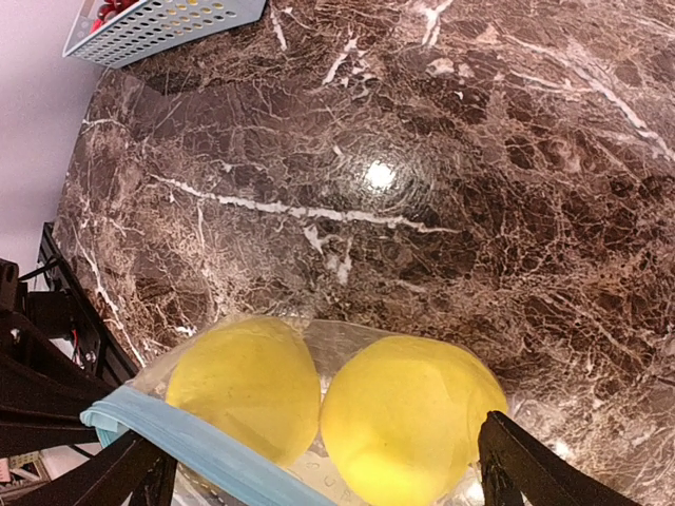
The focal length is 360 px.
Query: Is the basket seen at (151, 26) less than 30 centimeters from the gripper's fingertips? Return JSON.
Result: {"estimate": false}
